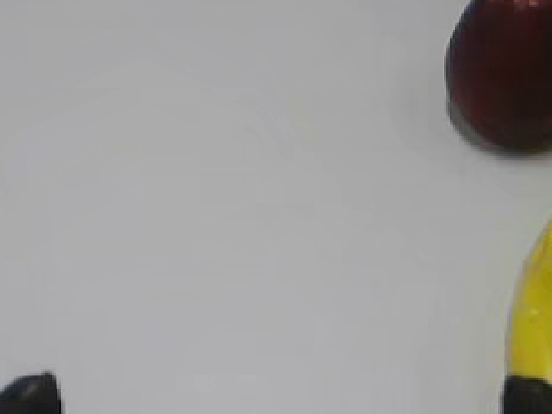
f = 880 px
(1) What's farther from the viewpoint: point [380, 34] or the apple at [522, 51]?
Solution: point [380, 34]
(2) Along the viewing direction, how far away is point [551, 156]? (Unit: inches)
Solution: 17.2 in
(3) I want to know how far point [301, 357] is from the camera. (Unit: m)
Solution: 0.372 m
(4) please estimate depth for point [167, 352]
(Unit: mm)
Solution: 376 mm
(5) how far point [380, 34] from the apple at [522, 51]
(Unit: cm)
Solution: 11.1 cm
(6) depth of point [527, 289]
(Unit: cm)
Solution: 35.5 cm
